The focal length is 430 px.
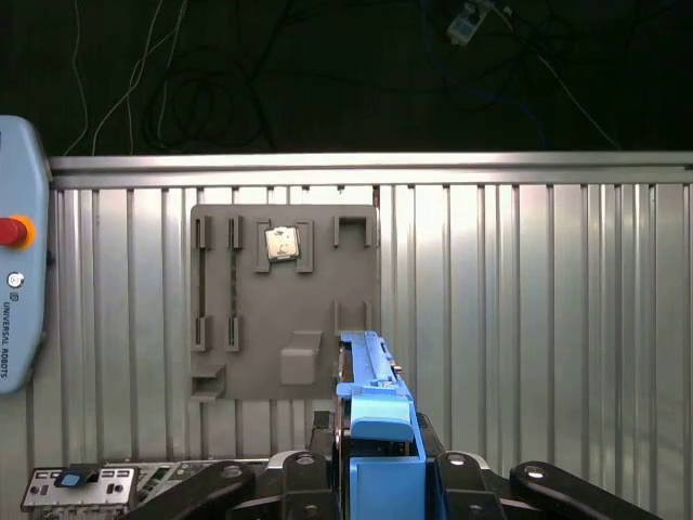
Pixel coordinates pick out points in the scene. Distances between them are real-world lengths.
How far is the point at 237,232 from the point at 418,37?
3.772 feet

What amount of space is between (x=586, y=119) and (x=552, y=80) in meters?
0.162

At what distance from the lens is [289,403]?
48.6cm

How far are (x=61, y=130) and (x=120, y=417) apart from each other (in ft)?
3.974

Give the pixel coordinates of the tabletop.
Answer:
[541,325]

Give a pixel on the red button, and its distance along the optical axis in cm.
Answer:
(12,230), 42.9 cm

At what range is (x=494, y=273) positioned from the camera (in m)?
0.491

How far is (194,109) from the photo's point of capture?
132.3cm

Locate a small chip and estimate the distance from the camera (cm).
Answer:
[285,244], 46.6 cm

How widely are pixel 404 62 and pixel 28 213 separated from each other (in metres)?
1.170

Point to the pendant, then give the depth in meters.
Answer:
(16, 271), 0.447 meters

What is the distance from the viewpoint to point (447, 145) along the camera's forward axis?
133.6cm

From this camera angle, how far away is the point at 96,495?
1.154 ft

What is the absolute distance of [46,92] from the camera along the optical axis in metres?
1.328

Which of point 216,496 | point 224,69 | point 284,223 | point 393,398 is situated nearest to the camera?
point 216,496

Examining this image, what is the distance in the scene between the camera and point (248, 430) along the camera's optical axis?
19.14 inches

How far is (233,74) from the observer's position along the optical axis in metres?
1.320

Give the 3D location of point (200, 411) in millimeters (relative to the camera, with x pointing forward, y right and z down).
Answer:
(488, -167, 166)

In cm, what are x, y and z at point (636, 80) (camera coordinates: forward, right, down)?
(133.5, 91.3, -58.4)

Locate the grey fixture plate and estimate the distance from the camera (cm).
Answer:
(248, 325), 47.7 cm

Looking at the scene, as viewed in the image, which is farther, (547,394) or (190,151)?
(190,151)

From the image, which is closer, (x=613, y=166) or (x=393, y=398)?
(x=393, y=398)
